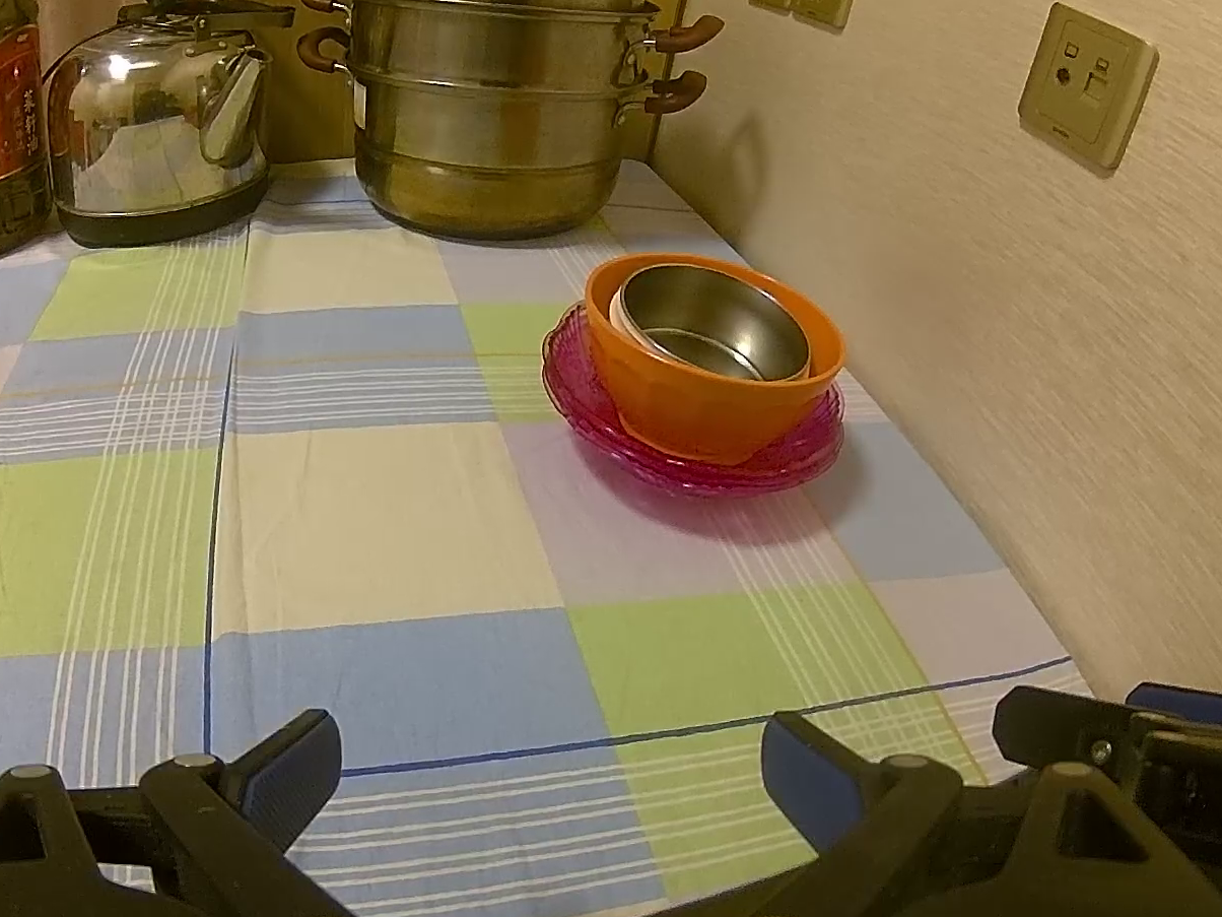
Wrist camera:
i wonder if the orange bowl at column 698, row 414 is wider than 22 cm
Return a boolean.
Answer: false
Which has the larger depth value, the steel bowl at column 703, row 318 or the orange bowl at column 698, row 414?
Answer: the steel bowl
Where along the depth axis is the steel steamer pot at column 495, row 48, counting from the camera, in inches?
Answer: 20.0 in
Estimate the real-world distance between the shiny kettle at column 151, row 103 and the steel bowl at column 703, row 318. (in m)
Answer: 0.508 m
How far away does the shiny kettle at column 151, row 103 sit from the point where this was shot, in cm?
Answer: 51.3 cm
